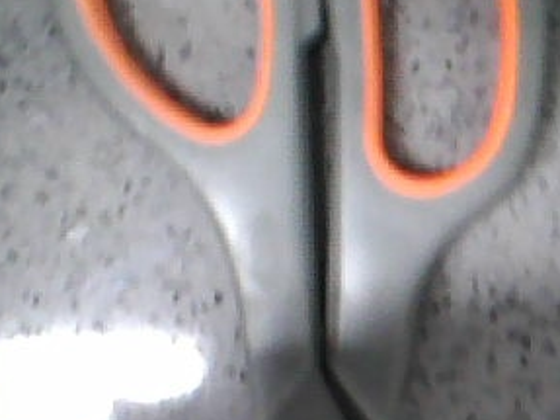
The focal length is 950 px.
[request] how far away is pixel column 176, row 198 from the camera in this shot
Measure in cm. Round it. Leave out the unit.
[reply] 17
[request] how far away is pixel column 106, row 47 from the camera in this shot
Measure in cm. Round it. Leave out the unit.
[reply] 16
[request] how far away is pixel column 143, row 336 from the camera in this shot
Measure in cm. Round it. Leave out the unit.
[reply] 17
[request] how far away is pixel column 303, row 284 from the camera in this shot
Measure in cm. Round it. Leave out the unit.
[reply] 15
